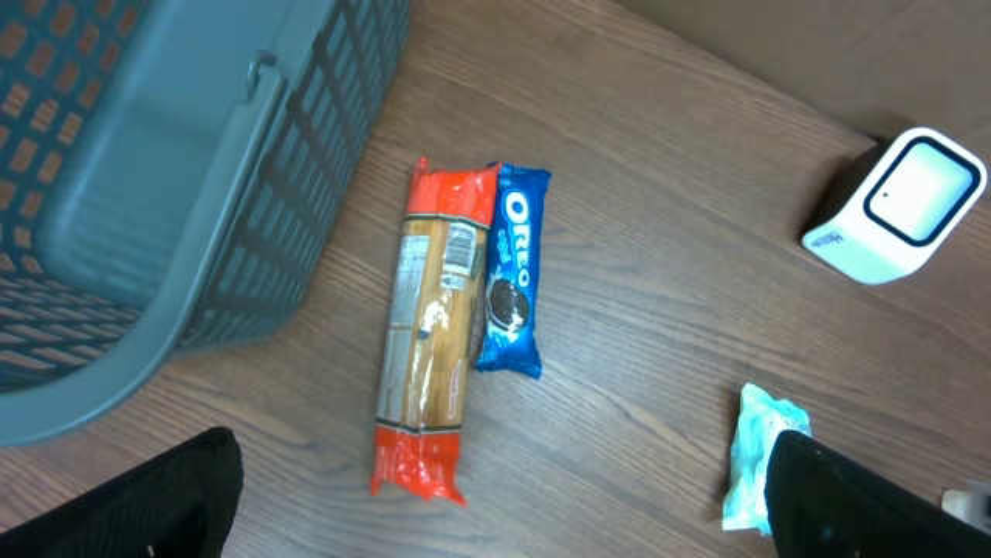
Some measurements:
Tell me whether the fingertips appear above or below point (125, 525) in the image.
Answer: above
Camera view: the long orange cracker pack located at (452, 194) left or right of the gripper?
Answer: left
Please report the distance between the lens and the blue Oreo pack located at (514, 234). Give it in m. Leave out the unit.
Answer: 0.451
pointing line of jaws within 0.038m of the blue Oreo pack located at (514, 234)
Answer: nope
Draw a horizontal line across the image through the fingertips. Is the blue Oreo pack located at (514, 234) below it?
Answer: nope
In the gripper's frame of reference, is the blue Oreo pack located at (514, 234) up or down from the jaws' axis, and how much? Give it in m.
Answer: 0.090 down
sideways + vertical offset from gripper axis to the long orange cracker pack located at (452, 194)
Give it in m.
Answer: 0.040 to the left and 0.055 down
